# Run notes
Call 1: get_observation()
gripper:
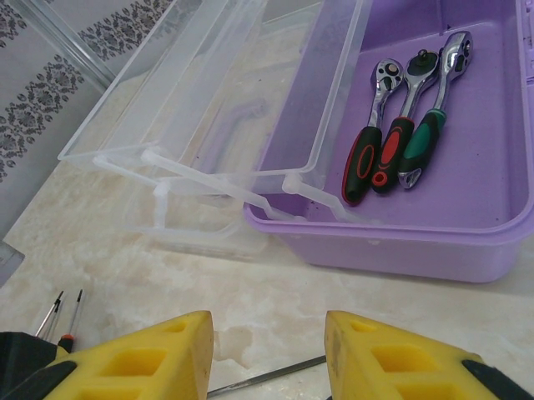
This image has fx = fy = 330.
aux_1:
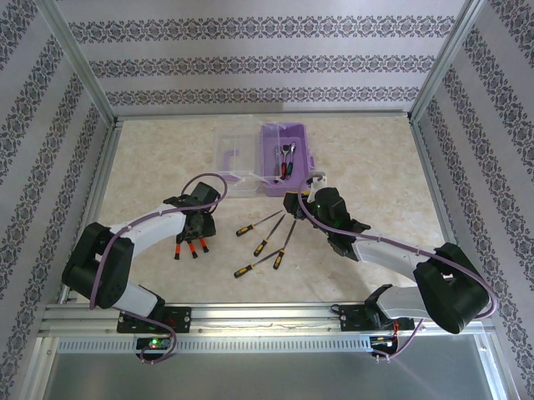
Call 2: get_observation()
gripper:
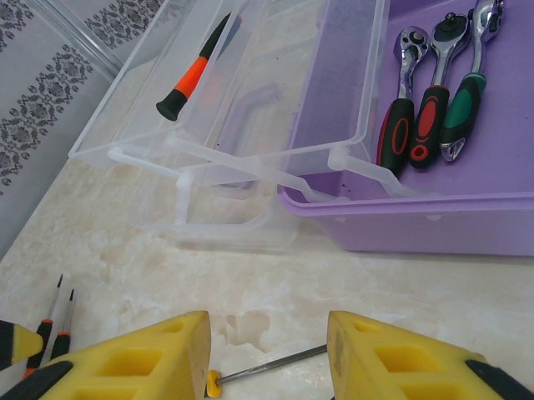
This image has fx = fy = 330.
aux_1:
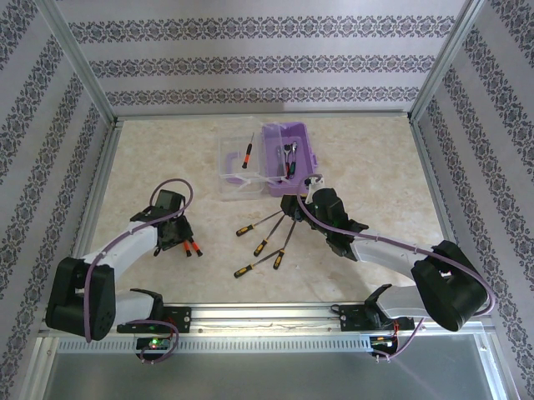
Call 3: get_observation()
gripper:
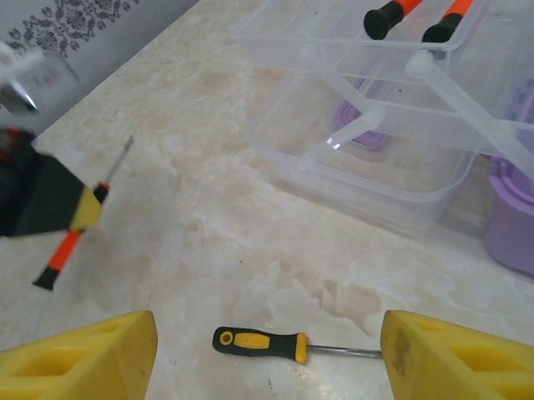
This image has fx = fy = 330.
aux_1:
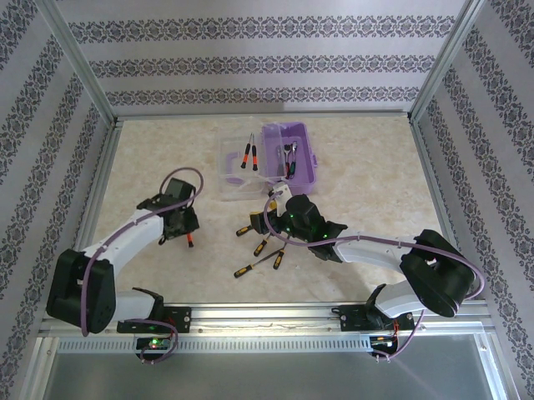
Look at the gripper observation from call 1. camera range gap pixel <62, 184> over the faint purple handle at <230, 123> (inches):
5.8
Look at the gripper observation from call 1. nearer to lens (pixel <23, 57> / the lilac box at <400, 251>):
lilac box at <400, 251>
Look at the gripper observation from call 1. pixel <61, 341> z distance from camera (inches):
12.5
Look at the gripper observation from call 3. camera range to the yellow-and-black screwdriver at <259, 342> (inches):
7.9
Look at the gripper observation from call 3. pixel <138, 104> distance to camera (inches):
17.6
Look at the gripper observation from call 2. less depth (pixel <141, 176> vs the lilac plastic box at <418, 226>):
lilac plastic box at <418, 226>
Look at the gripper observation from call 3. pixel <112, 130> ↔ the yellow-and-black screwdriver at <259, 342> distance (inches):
13.9
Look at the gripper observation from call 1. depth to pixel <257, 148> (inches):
14.0
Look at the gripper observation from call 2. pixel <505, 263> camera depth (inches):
7.0
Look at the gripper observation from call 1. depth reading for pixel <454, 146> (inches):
9.6
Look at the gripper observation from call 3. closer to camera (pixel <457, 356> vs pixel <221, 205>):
pixel <457, 356>
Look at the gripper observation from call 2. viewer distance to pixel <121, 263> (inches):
14.2
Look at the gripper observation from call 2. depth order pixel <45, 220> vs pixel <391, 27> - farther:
pixel <45, 220>
